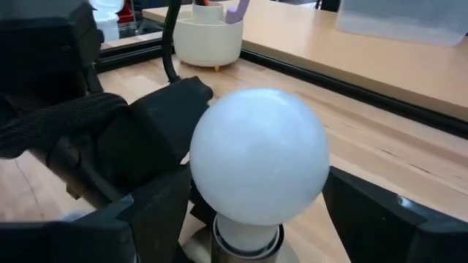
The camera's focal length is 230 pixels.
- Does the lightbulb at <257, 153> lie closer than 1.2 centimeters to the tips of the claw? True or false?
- False.
